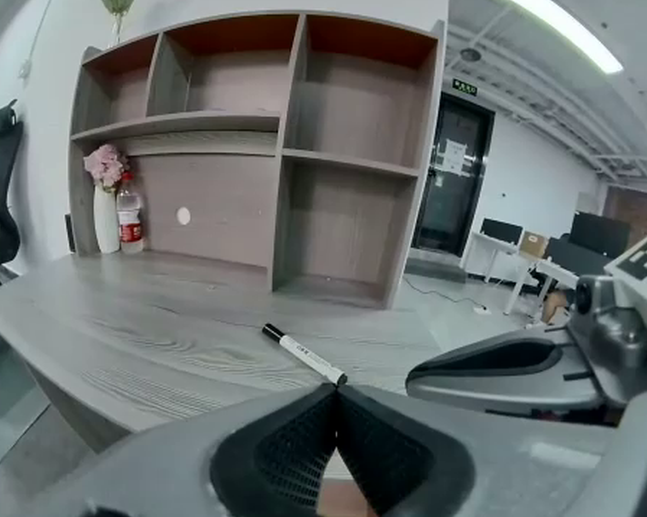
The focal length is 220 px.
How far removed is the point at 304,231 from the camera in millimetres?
533

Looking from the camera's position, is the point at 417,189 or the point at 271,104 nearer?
the point at 417,189

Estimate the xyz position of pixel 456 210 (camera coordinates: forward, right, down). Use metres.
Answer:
(3.016, 2.031, -0.771)

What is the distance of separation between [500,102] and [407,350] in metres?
3.828

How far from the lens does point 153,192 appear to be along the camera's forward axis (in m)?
0.526

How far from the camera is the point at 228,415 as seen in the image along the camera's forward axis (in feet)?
0.202

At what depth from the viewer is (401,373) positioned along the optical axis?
10.27 inches

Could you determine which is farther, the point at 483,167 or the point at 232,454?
the point at 483,167

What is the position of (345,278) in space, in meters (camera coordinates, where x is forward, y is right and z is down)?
(0.559, 0.056, 0.052)

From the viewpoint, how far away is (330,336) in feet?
1.077

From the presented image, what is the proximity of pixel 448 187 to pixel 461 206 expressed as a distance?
0.361 metres

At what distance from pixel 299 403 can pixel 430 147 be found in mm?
425

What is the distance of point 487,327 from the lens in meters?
1.725

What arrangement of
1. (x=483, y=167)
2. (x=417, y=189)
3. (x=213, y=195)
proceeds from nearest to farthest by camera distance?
1. (x=417, y=189)
2. (x=213, y=195)
3. (x=483, y=167)

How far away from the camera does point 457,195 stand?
2.955 metres

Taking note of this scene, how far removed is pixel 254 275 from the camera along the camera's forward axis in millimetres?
507

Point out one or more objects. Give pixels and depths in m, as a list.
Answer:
- marker [300, 353]: 0.268 m

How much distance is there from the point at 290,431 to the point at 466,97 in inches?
156.18
